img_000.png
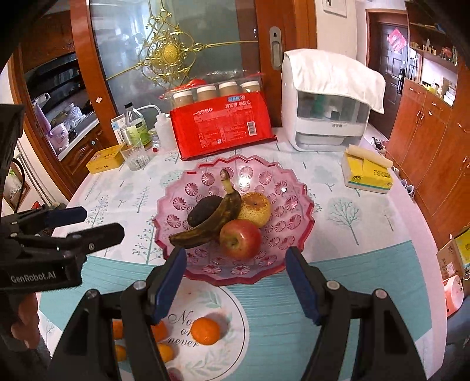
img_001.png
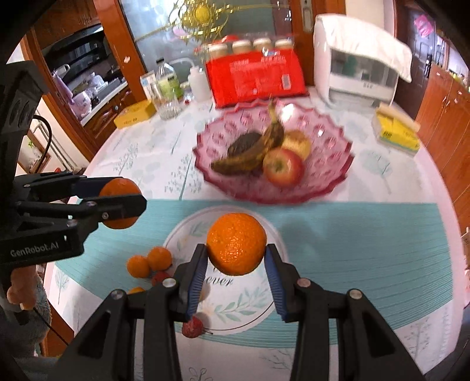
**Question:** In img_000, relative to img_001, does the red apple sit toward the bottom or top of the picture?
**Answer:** Bottom

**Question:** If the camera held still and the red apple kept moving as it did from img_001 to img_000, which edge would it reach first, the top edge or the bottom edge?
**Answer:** The bottom edge

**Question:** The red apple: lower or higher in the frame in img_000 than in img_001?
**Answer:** Lower

